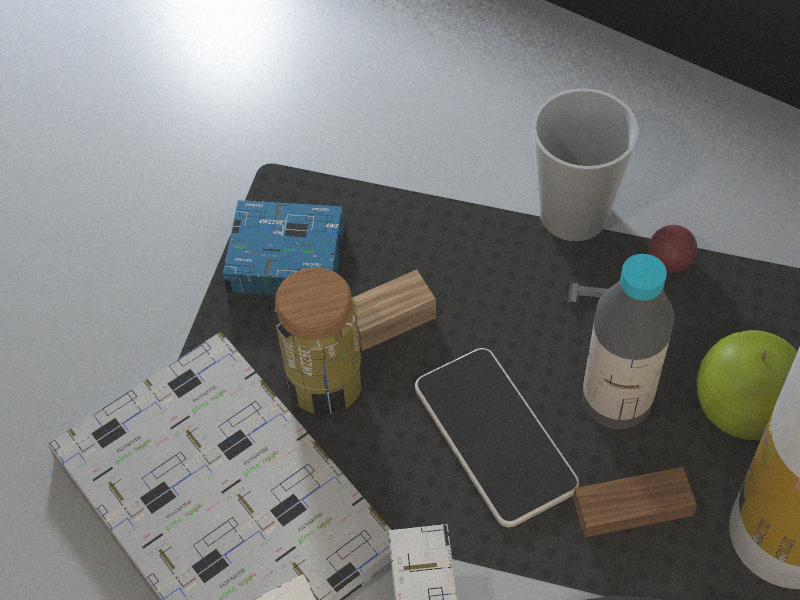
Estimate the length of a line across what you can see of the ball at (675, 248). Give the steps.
Actual size ≈ 3.8 cm
Edges: (657, 230), (690, 263)
Size in pixels = √((690 - 657)² + (263 - 230)²) = 47 px
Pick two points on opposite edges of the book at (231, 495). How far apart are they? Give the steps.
Actual size ≈ 16.2 cm
Edges: (134, 567), (311, 437)
Size in pixels = √((311 - 134)² + (567 - 437)²) = 220 px
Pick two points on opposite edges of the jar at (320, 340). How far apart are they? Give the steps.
Actual size ≈ 5.8 cm
Edges: (280, 347), (358, 334)
Size in pixels = √((358 - 280)² + (347 - 334)²) = 79 px
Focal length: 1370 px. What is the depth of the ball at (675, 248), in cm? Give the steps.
Depth = focal length · actual size / size in pixels = 1370 · 3.8 / 47 = 110.8 cm
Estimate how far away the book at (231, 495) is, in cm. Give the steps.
Depth = focal length · actual size / size in pixels = 1370 · 16.2 / 220 = 100.9 cm
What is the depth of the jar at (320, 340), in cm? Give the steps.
Depth = focal length · actual size / size in pixels = 1370 · 5.8 / 79 = 100.6 cm
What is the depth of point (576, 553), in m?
1.006
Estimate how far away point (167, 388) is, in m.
1.067
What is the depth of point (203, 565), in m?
0.985
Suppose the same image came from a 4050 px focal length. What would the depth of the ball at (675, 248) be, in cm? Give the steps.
Depth = focal length · actual size / size in pixels = 4050 · 3.8 / 47 = 327.4 cm
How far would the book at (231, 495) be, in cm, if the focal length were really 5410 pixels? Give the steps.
Depth = focal length · actual size / size in pixels = 5410 · 16.2 / 220 = 398.4 cm
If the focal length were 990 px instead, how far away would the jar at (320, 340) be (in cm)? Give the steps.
Depth = focal length · actual size / size in pixels = 990 · 5.8 / 79 = 72.7 cm
